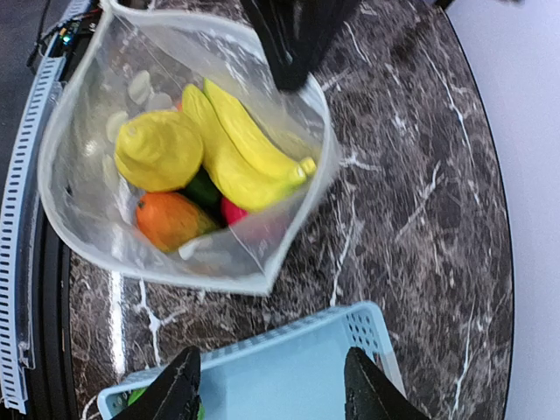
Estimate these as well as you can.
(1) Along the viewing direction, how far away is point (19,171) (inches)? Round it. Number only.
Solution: 12
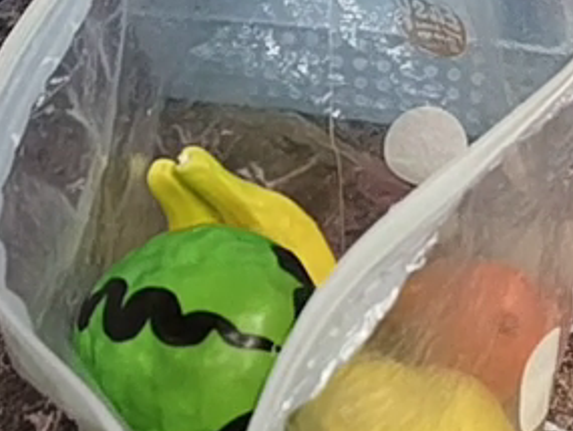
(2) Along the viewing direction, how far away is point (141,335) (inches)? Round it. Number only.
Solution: 7
